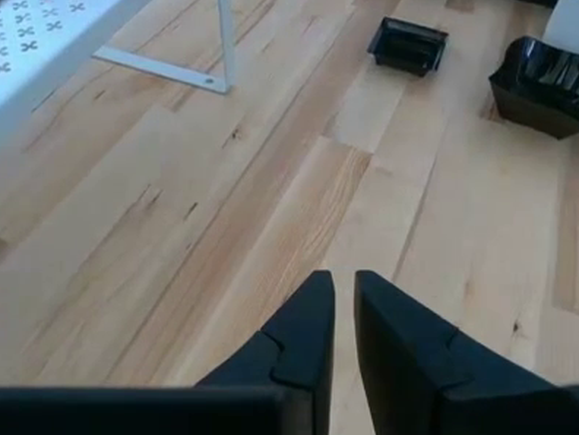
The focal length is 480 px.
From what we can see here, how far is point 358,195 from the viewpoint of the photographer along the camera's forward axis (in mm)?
332

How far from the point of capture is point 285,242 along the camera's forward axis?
30.5 cm

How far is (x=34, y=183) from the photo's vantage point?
1.068 feet

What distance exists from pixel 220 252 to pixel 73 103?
185 millimetres

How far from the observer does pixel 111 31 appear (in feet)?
0.717

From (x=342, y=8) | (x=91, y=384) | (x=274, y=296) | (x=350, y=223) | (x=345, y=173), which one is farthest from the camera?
(x=342, y=8)

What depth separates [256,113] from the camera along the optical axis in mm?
378

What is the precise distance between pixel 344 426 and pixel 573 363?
5.44 inches

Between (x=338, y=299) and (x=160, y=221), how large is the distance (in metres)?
0.125

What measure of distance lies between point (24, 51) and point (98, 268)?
139 millimetres

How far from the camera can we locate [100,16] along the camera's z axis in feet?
0.683

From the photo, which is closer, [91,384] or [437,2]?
[91,384]

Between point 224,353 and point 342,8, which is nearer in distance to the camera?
point 224,353

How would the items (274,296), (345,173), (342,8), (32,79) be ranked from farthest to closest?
(342,8) → (345,173) → (274,296) → (32,79)

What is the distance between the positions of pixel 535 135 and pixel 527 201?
2.95 inches

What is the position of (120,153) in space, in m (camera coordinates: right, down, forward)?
(-0.122, -0.047, 0.346)

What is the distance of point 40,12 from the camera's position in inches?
8.15

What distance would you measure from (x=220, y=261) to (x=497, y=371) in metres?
0.244

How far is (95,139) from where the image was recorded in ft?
1.158

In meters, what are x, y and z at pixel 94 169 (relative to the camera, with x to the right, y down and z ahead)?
(-0.137, -0.034, 0.335)

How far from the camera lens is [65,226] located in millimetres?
306

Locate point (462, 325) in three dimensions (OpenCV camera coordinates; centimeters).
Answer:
(10.2, 6.4, 27.5)

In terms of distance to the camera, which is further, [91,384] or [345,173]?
[345,173]
